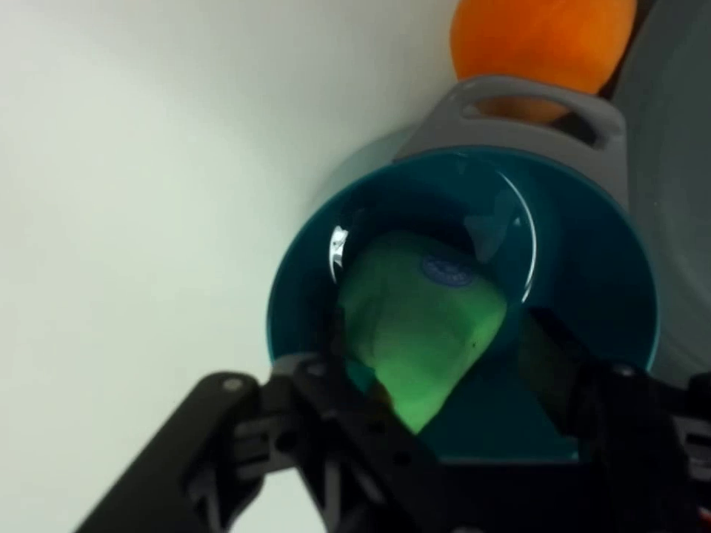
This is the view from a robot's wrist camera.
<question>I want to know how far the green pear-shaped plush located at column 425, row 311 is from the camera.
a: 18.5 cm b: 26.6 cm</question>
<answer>a: 18.5 cm</answer>
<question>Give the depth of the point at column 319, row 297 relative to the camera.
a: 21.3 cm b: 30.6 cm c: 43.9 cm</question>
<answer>a: 21.3 cm</answer>
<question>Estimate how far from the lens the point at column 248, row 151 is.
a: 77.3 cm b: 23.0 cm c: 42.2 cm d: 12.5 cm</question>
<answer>b: 23.0 cm</answer>
